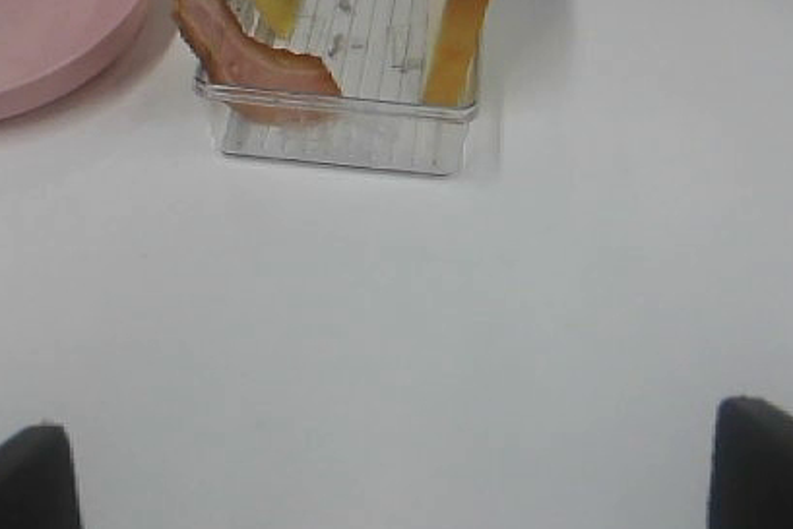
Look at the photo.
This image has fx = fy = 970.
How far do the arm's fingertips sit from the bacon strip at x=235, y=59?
37.2 centimetres
